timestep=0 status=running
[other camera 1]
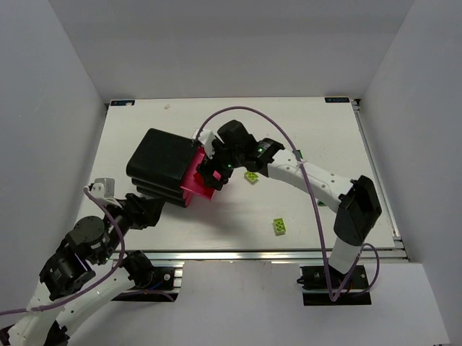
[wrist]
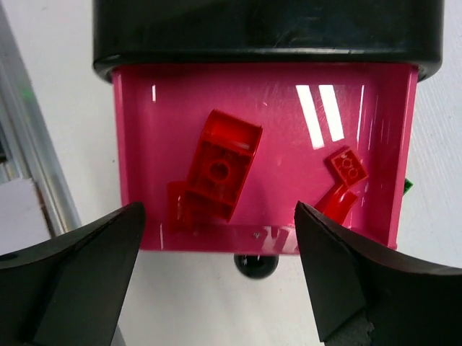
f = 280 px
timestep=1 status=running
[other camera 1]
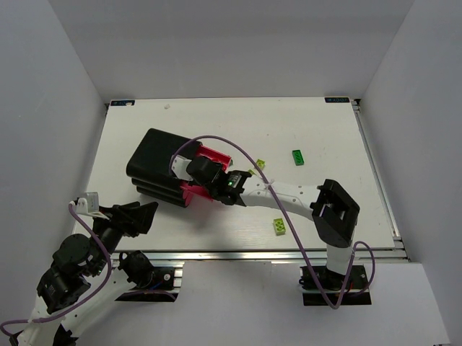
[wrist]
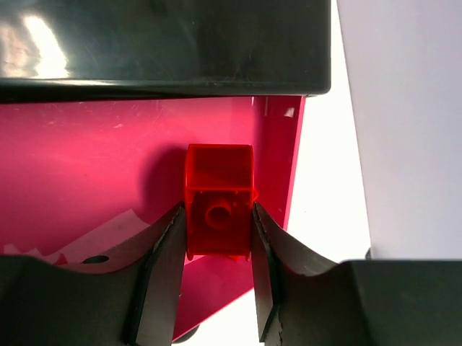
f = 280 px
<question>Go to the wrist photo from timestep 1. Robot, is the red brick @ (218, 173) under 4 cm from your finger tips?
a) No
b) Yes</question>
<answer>b</answer>
